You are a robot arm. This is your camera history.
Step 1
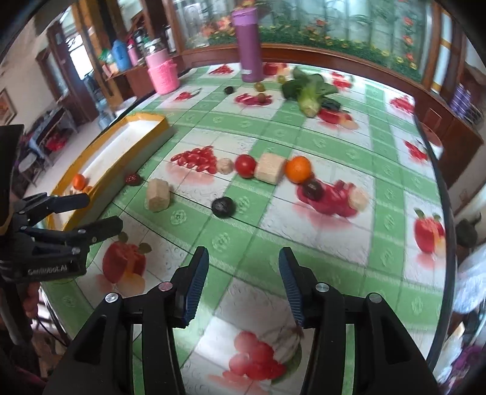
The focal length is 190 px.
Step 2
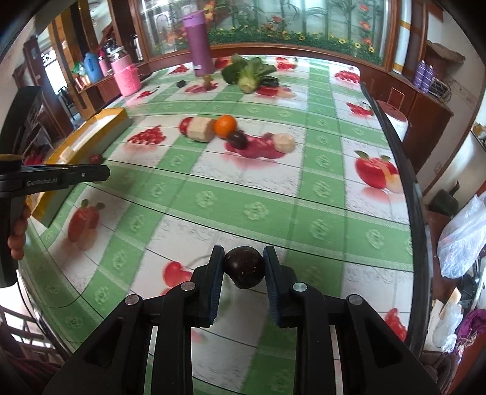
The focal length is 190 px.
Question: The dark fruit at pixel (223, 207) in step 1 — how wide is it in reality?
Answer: It's about 0.028m across.

